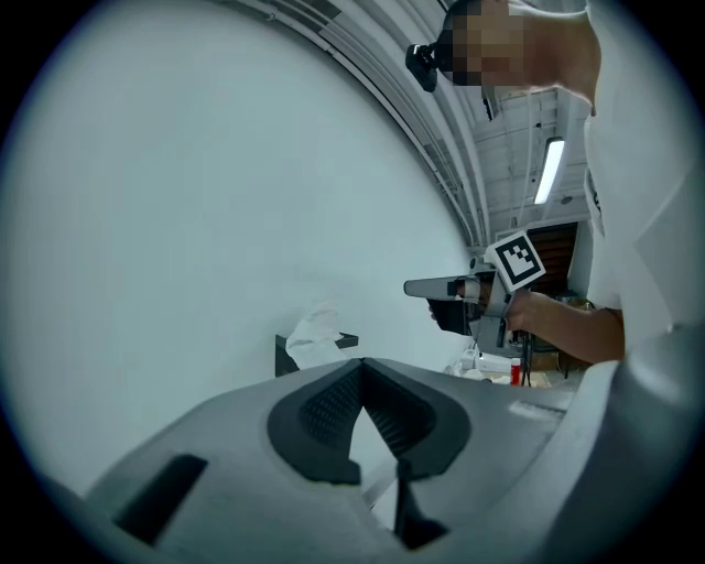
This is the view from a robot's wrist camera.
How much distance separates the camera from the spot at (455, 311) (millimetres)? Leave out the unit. 239
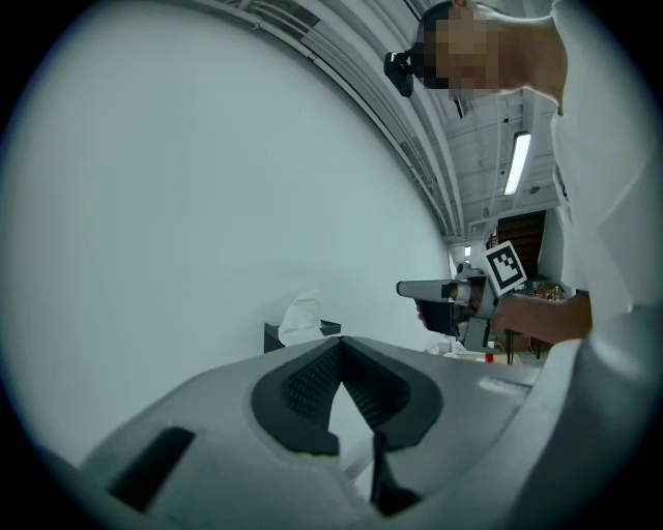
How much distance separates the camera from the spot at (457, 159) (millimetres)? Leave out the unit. 1619
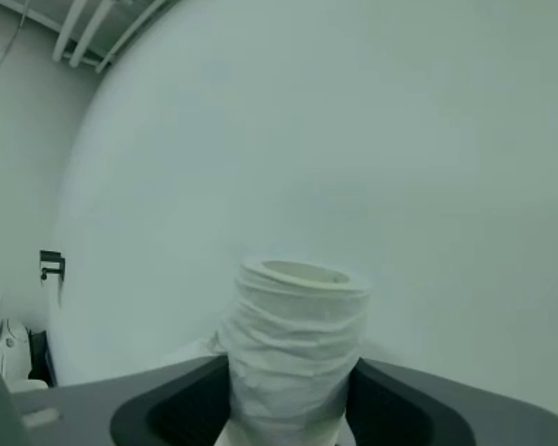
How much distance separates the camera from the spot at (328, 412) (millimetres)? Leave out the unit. 64
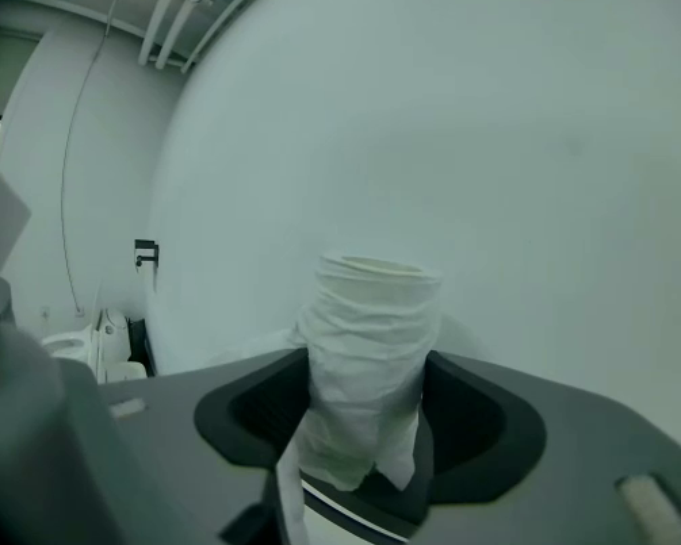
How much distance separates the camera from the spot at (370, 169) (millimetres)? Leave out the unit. 164
